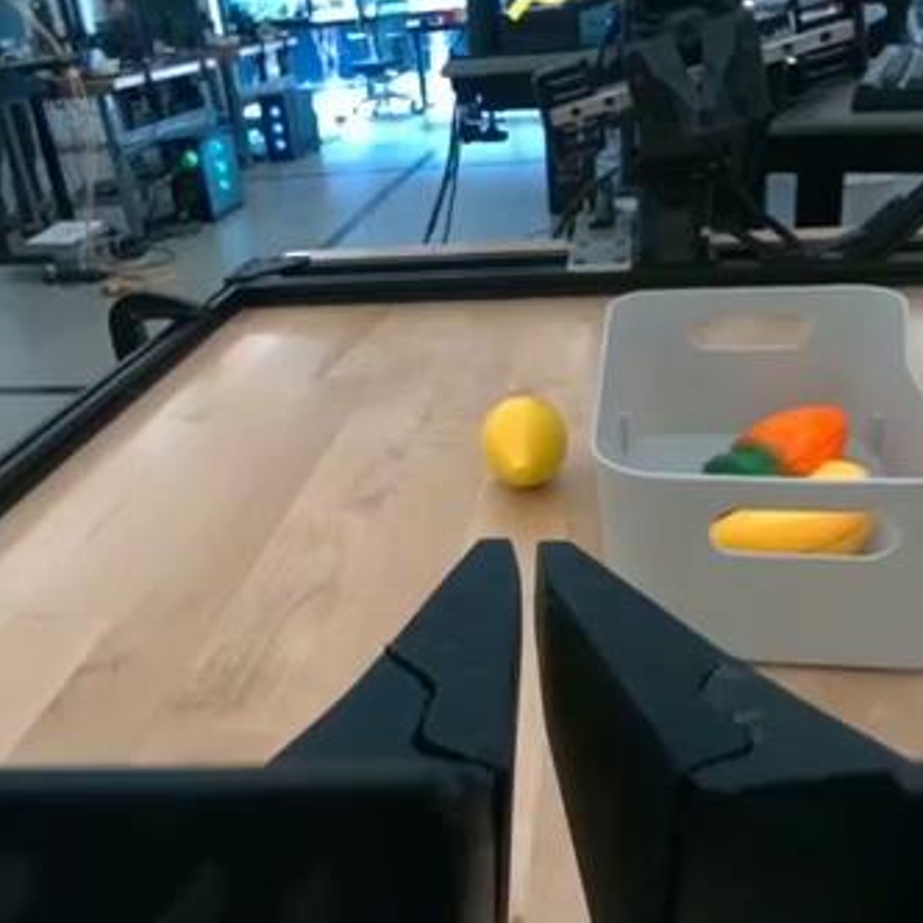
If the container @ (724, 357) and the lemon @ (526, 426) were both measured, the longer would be the container.
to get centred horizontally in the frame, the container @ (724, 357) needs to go left.
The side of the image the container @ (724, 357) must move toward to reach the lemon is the left.
